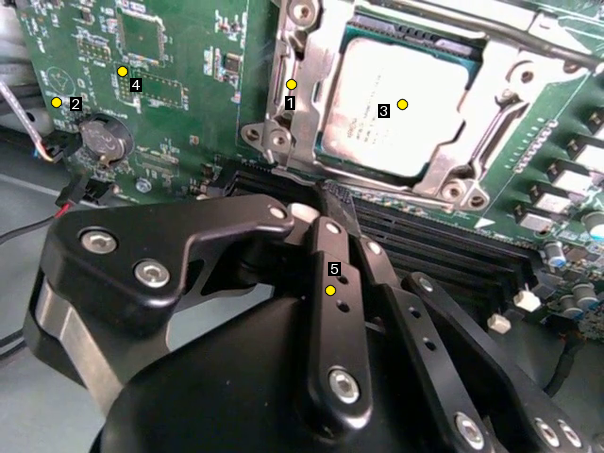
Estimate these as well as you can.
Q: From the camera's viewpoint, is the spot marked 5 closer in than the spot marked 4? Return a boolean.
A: true
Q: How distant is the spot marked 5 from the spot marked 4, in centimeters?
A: roughly 12.3 cm
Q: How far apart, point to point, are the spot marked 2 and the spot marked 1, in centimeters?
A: roughly 11.2 cm
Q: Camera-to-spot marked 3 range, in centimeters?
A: roughly 12.2 cm
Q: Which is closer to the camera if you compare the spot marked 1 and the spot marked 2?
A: the spot marked 1
